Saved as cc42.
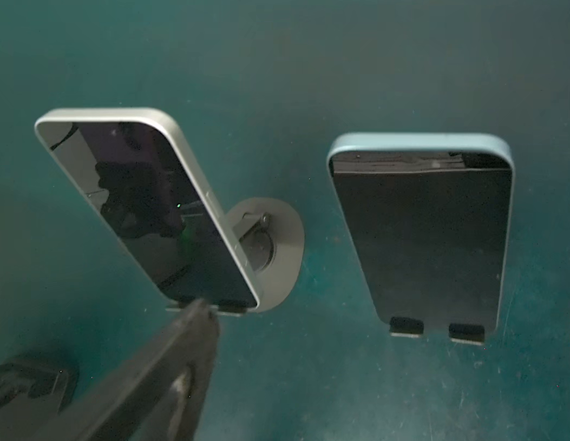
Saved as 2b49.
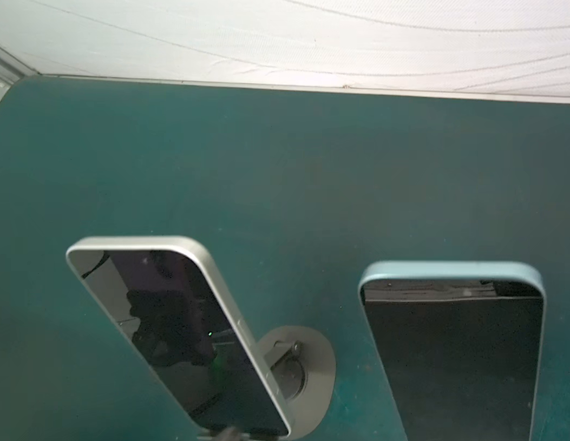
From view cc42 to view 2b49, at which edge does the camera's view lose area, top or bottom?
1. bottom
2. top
1
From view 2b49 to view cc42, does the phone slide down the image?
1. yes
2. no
2
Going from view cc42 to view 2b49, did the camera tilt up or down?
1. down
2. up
2
